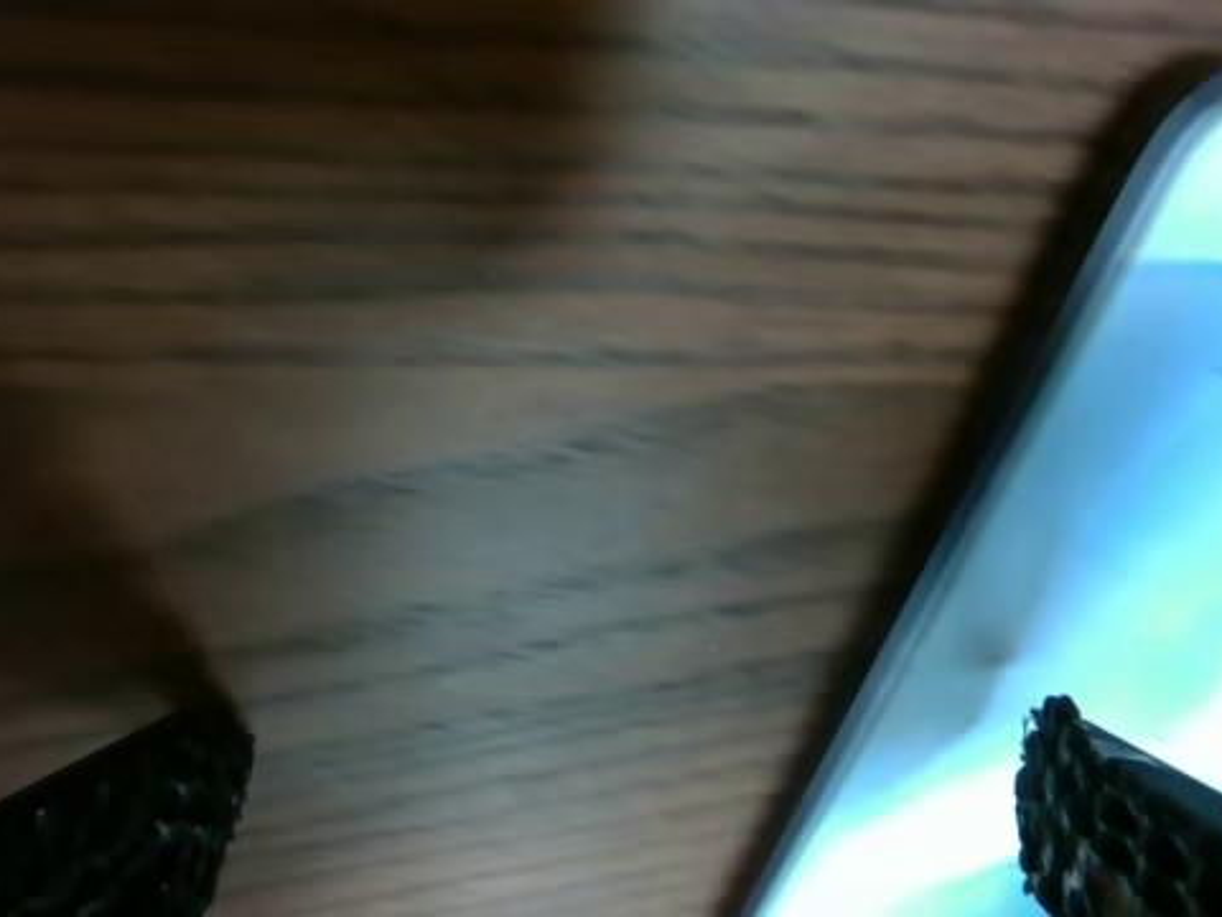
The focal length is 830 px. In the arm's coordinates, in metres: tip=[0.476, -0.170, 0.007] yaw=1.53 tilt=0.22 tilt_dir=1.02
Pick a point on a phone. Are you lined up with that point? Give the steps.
Phone: at (1190, 559)
Going straight down, the gripper lands at: (618, 685)
Gap right in the image ≈ 0.073 m
Gap up in the image ≈ 0.014 m
Image right, in the arm's axes = (cos(yaw), sin(yaw)) = (cos(1.53), sin(1.53)) = (0.041, 0.999)
Image up, in the arm's axes = (-sin(yaw), cos(yaw)) = (-0.999, 0.041)
Move = gap right × image right + gap up × image up = 0.073 × (0.041, 0.999) + 0.014 × (-0.999, 0.041) = (-0.011, 0.074) m
Target = tip + move = (0.476, -0.170) + (-0.011, 0.074) = (0.465, -0.096) m
Length of the move = √((-0.011)² + 0.074²) = 0.075 m
Lined up (within 0.02 m)? 0.075 ≥ 0.02, so no
